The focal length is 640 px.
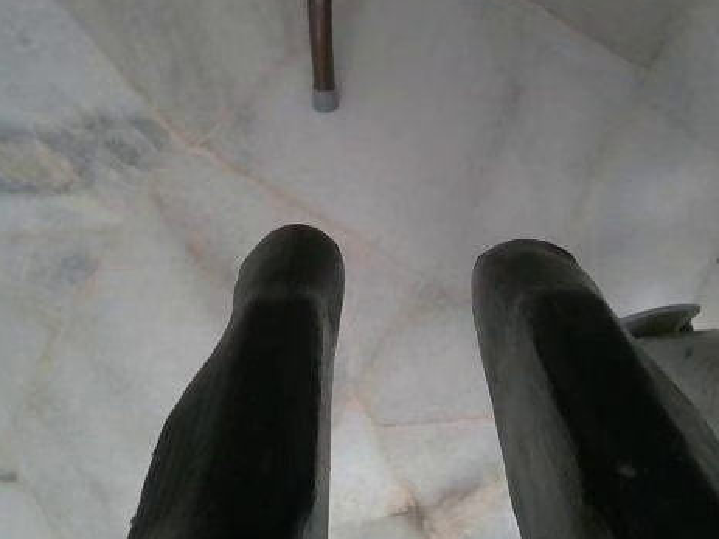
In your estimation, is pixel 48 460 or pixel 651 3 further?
pixel 48 460

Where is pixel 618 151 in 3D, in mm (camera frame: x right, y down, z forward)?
(246, -112, 592)

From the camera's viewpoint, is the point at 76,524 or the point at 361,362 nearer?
the point at 361,362

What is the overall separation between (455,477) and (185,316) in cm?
31.9

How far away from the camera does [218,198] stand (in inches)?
25.19

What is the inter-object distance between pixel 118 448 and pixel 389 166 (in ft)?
1.358

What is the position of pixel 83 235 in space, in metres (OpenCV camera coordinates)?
(-0.290, -0.036, 0.662)

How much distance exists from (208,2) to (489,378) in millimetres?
620

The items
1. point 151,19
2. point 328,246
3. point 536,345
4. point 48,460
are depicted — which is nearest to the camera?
point 536,345

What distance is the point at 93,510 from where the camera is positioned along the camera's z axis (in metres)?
0.699

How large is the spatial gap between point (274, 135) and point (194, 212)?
0.371 feet

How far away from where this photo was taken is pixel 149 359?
0.670m

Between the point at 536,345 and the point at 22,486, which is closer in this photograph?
the point at 536,345

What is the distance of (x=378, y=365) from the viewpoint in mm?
640

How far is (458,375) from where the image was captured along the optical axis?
0.632m

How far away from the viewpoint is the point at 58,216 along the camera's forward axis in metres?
0.663

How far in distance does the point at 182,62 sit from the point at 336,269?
0.596m

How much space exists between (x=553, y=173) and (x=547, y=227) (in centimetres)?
5.2

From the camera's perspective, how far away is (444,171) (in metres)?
0.611

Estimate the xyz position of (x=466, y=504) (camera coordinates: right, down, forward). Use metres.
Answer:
(0.107, 0.234, 0.646)

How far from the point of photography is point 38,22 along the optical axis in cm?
64.3

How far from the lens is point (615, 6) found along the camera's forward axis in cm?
57.9

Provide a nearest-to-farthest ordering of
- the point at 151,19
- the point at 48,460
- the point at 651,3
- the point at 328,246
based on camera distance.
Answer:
the point at 328,246
the point at 651,3
the point at 151,19
the point at 48,460
